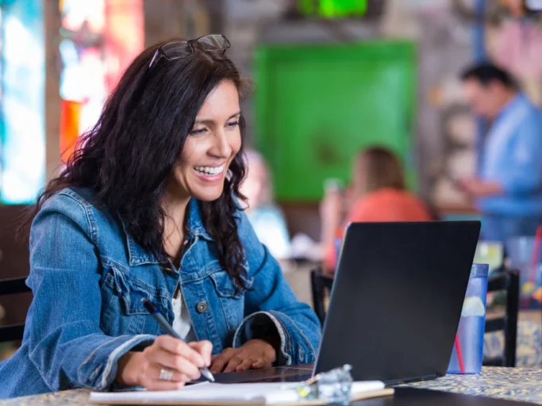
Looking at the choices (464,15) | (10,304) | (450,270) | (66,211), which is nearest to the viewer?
(450,270)

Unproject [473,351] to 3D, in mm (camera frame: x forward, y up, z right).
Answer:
(2360, -235, 320)

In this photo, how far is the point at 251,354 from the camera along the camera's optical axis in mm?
2576

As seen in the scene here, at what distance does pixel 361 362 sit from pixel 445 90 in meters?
10.3

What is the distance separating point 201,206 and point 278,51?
10.0 m

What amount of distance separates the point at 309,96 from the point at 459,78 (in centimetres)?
142

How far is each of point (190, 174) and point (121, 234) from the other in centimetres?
17

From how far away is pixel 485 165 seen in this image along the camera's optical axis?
10.8m

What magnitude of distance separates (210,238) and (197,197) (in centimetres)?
17

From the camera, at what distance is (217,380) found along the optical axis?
85.7 inches

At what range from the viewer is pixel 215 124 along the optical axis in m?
2.70

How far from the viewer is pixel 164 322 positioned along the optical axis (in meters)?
2.01

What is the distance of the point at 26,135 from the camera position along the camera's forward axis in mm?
7883

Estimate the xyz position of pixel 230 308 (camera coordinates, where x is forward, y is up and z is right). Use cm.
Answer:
(286, -20, -8)

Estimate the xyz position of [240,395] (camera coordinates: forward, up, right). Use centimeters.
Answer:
(186, -24, -4)

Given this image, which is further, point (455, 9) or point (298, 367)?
point (455, 9)

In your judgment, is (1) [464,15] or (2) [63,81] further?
(1) [464,15]

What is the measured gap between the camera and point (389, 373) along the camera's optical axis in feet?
6.87

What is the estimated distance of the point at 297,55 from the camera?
42.2 feet

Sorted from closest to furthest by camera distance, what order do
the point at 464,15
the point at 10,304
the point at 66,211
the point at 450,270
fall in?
1. the point at 450,270
2. the point at 66,211
3. the point at 10,304
4. the point at 464,15

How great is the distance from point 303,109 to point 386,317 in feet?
36.0

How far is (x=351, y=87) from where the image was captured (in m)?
12.8

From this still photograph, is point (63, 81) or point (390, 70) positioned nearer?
point (63, 81)
